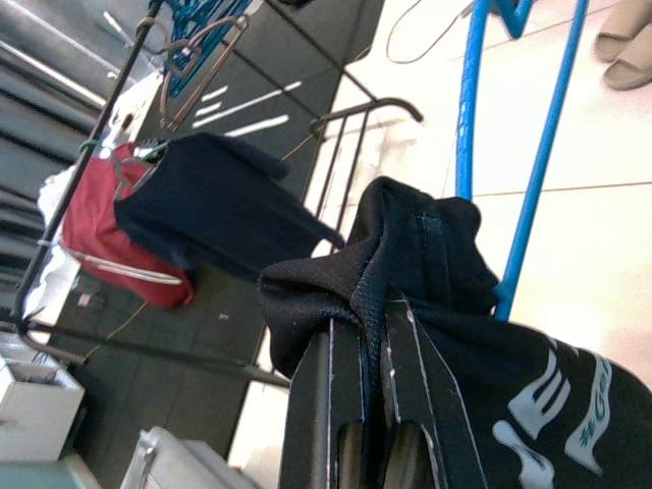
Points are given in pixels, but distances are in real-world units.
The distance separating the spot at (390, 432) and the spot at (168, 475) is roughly one hundred twenty-two centimetres.
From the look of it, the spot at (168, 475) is one hundred five centimetres from the camera.
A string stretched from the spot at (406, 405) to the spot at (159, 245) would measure ninety-six centimetres.
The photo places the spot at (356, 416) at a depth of six centimetres.
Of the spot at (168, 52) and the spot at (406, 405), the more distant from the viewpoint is the spot at (168, 52).
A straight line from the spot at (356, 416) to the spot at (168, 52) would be one hundred twelve centimetres long.
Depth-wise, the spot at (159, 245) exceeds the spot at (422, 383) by eighty-seven centimetres.
